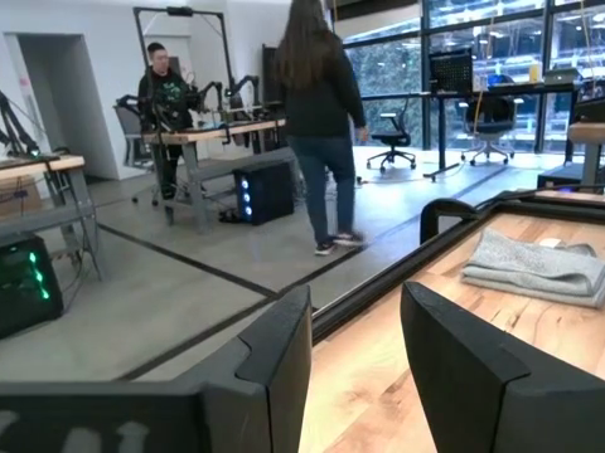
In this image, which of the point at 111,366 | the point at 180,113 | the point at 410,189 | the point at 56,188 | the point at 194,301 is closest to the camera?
the point at 111,366

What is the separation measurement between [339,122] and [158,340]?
4.970ft

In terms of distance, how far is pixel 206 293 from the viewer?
249.3 centimetres

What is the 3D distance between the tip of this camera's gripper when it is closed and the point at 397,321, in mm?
362

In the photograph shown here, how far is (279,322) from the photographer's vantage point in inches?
3.19

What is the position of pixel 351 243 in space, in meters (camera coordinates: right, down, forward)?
(0.358, 0.126, 2.991)

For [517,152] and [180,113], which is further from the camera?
[517,152]

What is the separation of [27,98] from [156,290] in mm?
4353

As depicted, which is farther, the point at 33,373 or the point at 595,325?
the point at 33,373

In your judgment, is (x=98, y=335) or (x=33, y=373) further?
(x=98, y=335)

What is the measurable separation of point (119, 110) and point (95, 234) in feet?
6.028

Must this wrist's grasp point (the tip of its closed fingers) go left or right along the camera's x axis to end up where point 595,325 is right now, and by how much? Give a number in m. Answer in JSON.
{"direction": "right", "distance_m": 0.284}

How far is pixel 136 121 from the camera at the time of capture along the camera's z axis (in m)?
4.090

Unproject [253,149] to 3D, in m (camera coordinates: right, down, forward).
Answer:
(-0.502, -0.807, 4.287)

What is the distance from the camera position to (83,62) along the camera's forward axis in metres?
5.494

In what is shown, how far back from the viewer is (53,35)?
5.505m

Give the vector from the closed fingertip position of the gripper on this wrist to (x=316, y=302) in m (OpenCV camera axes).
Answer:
(0.067, 0.400, 2.134)

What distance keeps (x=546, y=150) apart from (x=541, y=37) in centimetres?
118.0

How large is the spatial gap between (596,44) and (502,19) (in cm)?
95.1

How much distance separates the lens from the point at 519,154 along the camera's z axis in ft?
15.440

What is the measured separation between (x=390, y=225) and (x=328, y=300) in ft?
4.115

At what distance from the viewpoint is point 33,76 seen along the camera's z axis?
227.90 inches

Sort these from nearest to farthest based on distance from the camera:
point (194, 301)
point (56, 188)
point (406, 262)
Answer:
point (406, 262)
point (194, 301)
point (56, 188)

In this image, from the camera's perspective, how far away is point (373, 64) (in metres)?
5.263

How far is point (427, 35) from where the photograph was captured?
4739mm

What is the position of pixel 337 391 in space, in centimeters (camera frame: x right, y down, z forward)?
(3.1, 14.6, 35.5)

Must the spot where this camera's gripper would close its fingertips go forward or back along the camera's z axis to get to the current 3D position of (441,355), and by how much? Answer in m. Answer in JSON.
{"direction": "back", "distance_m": 0.031}
